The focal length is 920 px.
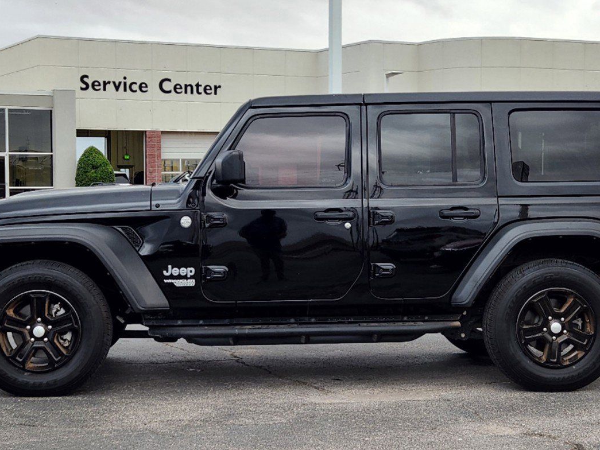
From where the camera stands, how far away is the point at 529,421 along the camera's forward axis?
5.59 m

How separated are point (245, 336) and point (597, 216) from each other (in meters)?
2.55

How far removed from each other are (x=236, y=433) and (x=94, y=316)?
52.7 inches

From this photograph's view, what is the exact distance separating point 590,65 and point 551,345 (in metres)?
37.8

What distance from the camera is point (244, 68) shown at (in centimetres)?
4034

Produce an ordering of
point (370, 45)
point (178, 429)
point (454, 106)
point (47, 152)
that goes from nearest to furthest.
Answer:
point (178, 429) → point (454, 106) → point (47, 152) → point (370, 45)

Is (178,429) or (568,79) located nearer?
(178,429)

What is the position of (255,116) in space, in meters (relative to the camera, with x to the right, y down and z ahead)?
(-0.31, -0.75, 6.35)

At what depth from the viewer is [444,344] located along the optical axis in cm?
830

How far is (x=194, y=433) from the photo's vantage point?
530cm

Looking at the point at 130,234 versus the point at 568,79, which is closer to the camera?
the point at 130,234

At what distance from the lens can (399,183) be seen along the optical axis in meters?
6.33

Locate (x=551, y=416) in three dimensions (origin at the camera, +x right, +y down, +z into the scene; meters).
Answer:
(1.56, 1.19, 5.70)

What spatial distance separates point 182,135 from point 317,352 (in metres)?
32.8

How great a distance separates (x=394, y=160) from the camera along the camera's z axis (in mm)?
6370

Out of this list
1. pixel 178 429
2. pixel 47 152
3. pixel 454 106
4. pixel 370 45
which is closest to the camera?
pixel 178 429

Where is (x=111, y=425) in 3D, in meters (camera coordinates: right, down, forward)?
(-1.13, 1.20, 5.48)

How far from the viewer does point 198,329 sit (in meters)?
6.10

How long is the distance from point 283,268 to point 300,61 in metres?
36.3

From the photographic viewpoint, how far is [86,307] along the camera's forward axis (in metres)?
5.99

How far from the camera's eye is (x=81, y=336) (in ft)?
19.8

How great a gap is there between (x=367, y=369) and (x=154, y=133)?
33.0 metres

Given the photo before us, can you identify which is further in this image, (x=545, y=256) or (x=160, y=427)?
(x=545, y=256)
